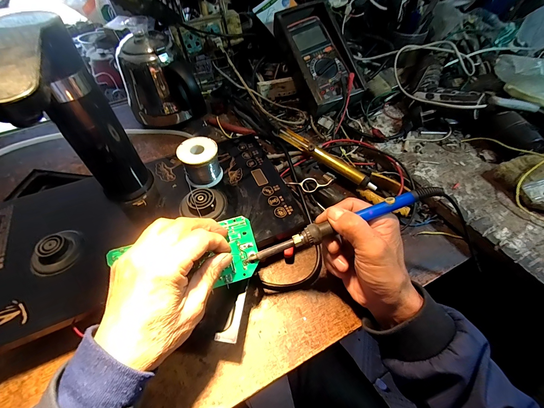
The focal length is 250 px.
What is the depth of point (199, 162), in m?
0.328
